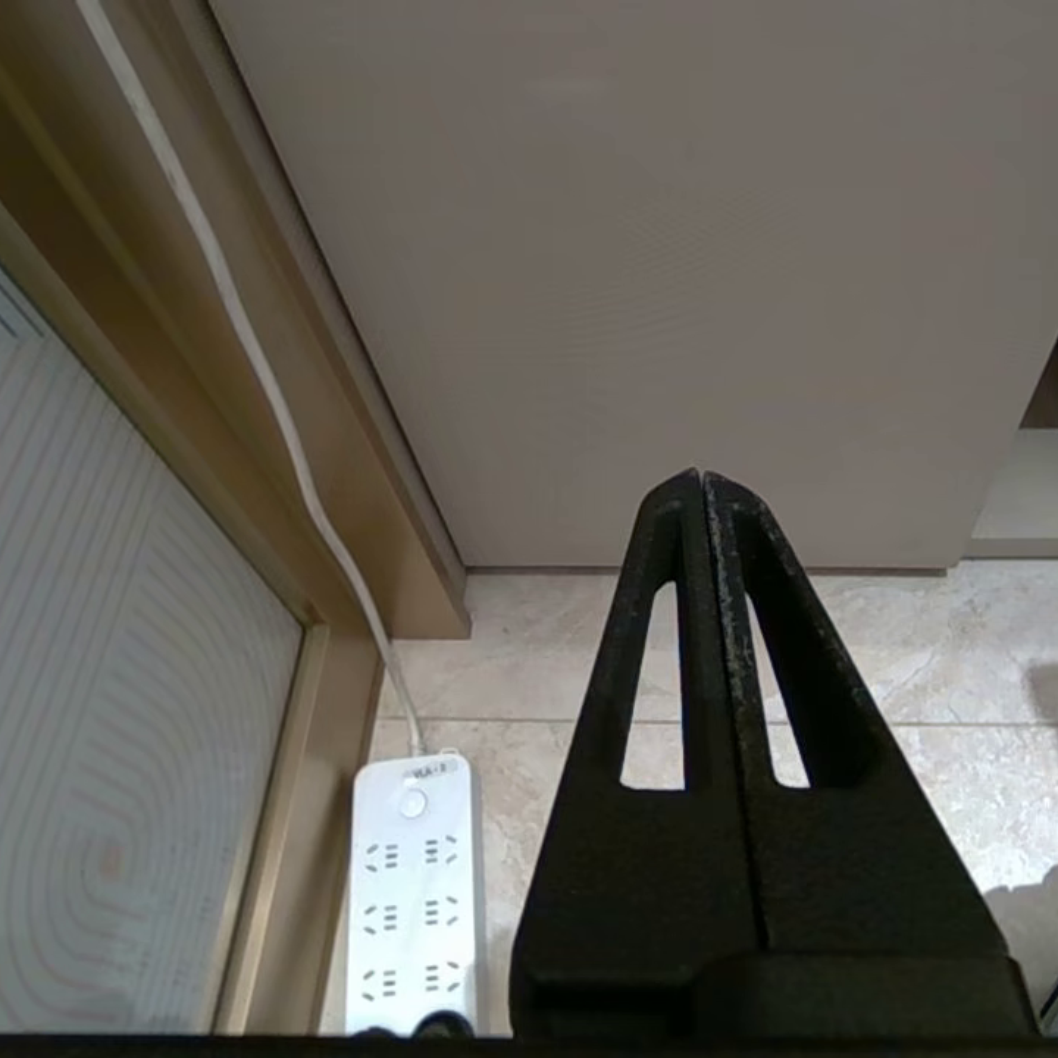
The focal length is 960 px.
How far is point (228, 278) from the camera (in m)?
0.42
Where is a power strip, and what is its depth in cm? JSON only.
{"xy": [419, 913], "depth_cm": 67.4}
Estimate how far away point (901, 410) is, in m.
0.61
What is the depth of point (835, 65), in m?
0.41
